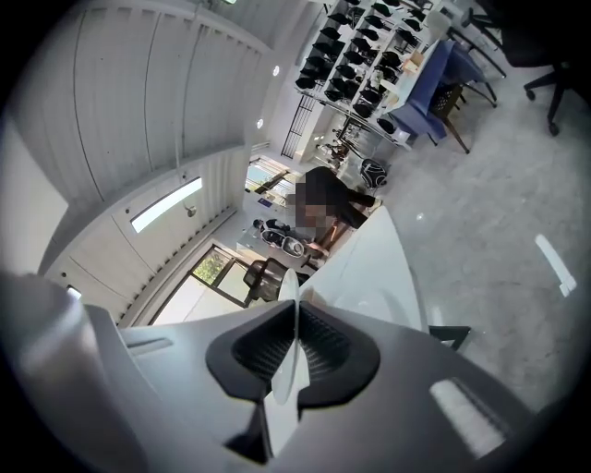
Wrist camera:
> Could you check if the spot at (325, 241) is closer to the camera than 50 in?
Nope.
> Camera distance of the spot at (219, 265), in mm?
About 3118 mm.
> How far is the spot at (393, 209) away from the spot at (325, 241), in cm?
My estimate is 177.4 cm.
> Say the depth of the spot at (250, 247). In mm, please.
Roughly 2930 mm from the viewpoint.
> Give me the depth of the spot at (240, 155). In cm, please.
The depth is 280.5 cm.
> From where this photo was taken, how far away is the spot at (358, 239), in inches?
Around 12.2 in.
